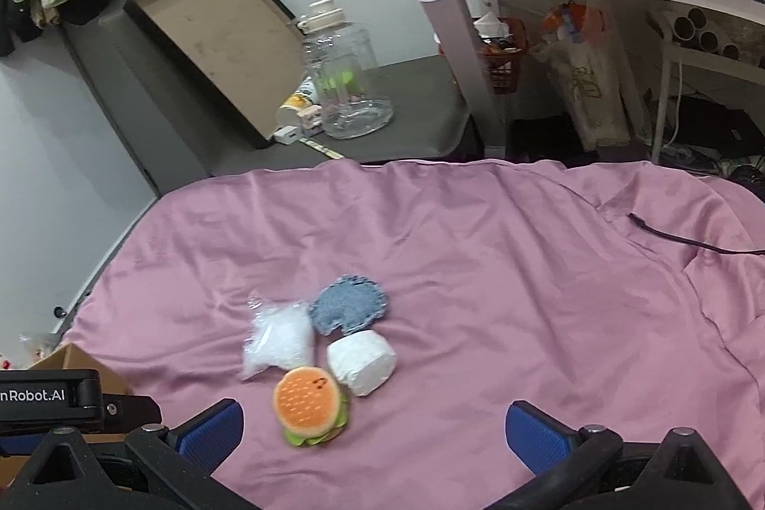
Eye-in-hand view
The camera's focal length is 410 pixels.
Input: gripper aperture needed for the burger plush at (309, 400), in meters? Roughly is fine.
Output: 0.05m
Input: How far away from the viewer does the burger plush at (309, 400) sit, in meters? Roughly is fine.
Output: 0.27m
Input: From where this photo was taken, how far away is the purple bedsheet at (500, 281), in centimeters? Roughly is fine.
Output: 31cm
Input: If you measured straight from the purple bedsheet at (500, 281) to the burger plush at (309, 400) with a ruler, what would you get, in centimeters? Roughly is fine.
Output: 17cm
